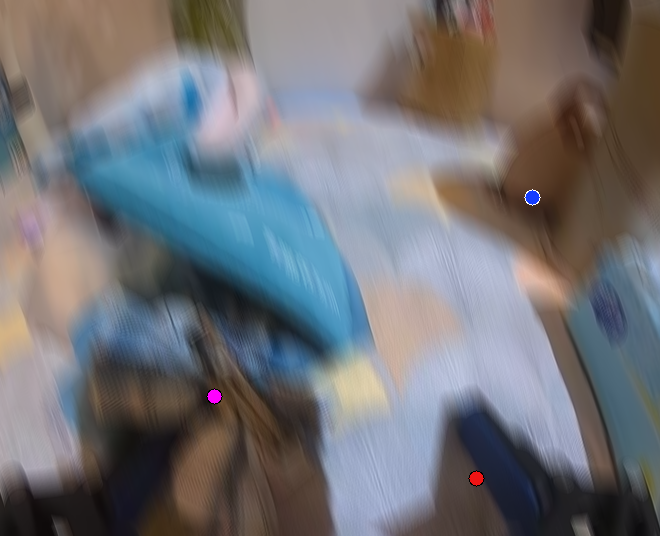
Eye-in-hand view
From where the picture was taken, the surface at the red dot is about 8.3cm away.
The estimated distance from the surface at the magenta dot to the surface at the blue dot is 20.9cm.
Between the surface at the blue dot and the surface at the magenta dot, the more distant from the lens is the surface at the blue dot.
